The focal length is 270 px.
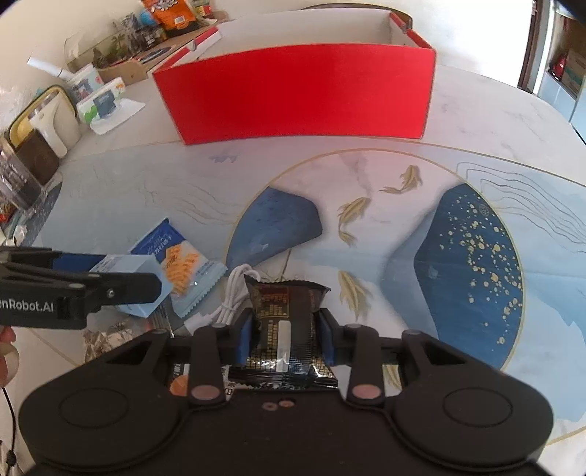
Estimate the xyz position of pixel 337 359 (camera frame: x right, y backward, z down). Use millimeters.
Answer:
(18, -93, 40)

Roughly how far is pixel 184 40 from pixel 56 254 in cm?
85.9

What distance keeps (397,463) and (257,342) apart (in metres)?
0.093

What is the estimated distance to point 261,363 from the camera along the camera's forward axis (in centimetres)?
11.6

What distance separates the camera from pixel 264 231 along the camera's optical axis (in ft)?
0.718

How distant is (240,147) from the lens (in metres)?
0.285

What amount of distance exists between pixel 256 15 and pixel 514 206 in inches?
16.86

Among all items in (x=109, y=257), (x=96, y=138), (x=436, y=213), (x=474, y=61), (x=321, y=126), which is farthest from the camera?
(x=474, y=61)

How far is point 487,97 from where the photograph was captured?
0.982 feet

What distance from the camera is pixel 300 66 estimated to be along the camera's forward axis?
0.201 m

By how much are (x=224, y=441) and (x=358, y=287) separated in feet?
0.505

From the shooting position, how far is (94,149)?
0.374 metres

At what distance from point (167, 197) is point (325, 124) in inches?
7.13

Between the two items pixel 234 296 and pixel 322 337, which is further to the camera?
pixel 234 296

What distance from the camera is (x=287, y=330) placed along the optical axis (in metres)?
0.123

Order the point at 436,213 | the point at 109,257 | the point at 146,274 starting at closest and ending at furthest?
the point at 146,274 → the point at 109,257 → the point at 436,213

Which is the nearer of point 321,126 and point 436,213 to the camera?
point 436,213

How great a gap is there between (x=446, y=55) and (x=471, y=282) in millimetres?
1140

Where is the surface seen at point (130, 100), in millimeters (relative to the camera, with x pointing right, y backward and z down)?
(-326, -436, -310)

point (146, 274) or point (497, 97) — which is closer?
point (146, 274)

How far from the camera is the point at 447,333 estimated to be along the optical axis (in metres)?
0.154

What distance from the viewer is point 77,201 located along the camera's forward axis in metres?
0.299

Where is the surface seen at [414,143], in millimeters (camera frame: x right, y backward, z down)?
(136, -252, -113)
